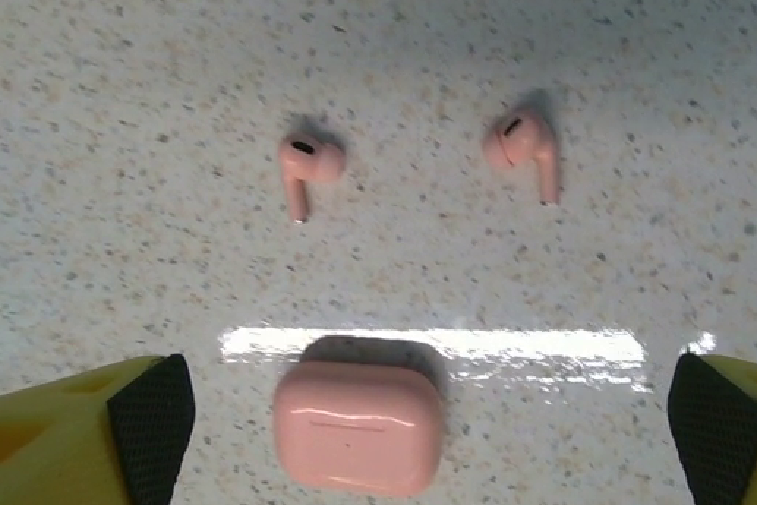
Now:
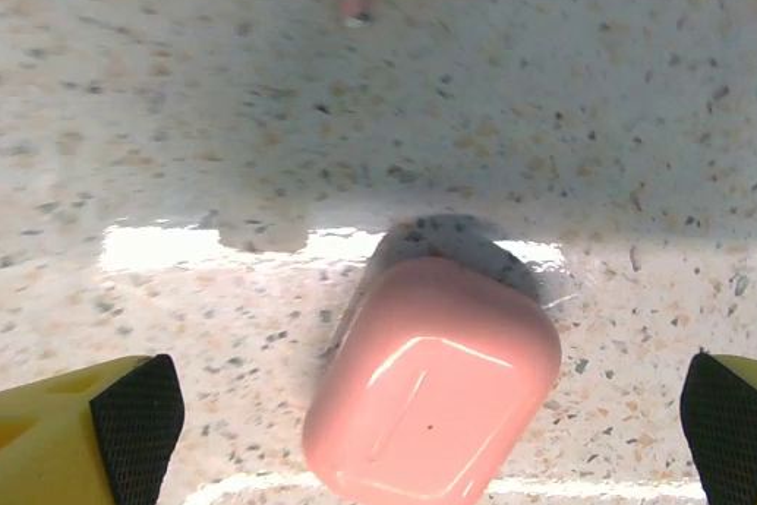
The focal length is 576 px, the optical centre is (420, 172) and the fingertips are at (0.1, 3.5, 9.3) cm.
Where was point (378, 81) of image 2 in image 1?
[319, 251]
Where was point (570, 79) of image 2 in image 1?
[427, 246]
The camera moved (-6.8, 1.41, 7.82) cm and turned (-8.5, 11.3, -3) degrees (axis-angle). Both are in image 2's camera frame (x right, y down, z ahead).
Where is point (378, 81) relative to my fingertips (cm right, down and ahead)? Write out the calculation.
Match in image 1: (319, 251)
Lens distortion: small
Without the rotation = (319, 251) rotated by (8.5, -11.3, 3) degrees = (195, 158)
Shift in x = 195 - 378 = -183 px
Pixels from centre = 195 - 420 = -225 px
Depth = (focal length * move right - pixels from centre * move ahead) / shift = (576 * (-6.8) - (-225) * 7.82) / (-183) = (-3916.8 - (-1759.5)) / (-183) = -2157.3 / (-183) = 11.8 cm
Right of the camera = (x - centre x) * depth / focal length = (378 - 420) * 11.8 / 576 = -0.9 cm
Down from the camera = (y - centre y) * depth / focal length = (81 - 172) * 11.8 / 576 = -1.9 cm
Offset = (right, down, depth) - fingertips = (-0.9, -1.9, 11.8) - (0.1, 3.5, 9.3) = (-1.0, -5.4, 2.5) cm
If I closed now, would that point be between the fingertips? no
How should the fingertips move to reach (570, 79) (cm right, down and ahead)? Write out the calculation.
Match in image 1: (427, 246)
Lens distortion: small
Without the rotation = (427, 246) rotated by (8.5, -11.3, 3) degrees = (311, 158)
Shift in x = 311 - 570 = -259 px
Pixels from centre = 311 - 420 = -109 px
Depth = (focal length * move right - pixels from centre * move ahead) / shift = (576 * (-6.8) - (-109) * 7.82) / (-259) = (-3916.8 - (-852.38)) / (-259) = -3064.42 / (-259) = 11.8 cm
Right of the camera = (x - centre x) * depth / focal length = (570 - 420) * 11.8 / 576 = 3.1 cm
Down from the camera = (y - centre y) * depth / focal length = (79 - 172) * 11.8 / 576 = -1.9 cm
Offset = (right, down, depth) - fingertips = (3.1, -1.9, 11.8) - (0.1, 3.5, 9.3) = (3.0, -5.4, 2.5) cm
If I closed now, would that point be between the fingertips? no
